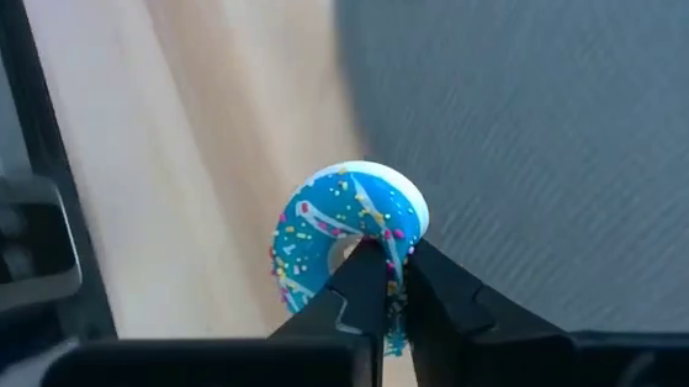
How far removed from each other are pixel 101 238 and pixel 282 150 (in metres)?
0.097

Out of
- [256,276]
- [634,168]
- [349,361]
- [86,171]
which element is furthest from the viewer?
[86,171]

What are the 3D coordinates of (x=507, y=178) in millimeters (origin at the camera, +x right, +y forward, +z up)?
(56, 136, 5)

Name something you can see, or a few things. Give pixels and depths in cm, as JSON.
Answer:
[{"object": "teal donut", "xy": [346, 234], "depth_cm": 10.0}]

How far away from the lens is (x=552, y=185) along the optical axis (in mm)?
132

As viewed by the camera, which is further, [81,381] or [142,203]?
[142,203]

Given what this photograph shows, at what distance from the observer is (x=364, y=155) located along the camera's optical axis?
152mm

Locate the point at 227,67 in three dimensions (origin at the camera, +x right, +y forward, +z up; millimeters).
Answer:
(-49, 170, 53)

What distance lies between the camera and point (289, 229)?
10.5cm

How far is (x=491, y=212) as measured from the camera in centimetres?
13.8

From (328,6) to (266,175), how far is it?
0.071 m

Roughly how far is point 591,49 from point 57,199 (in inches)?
8.88

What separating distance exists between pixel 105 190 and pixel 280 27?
0.108m

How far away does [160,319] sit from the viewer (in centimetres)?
17.6

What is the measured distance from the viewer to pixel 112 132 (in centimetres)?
18.6

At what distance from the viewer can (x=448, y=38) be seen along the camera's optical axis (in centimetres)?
14.3

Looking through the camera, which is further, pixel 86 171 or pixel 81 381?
pixel 86 171

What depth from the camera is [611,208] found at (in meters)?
0.127
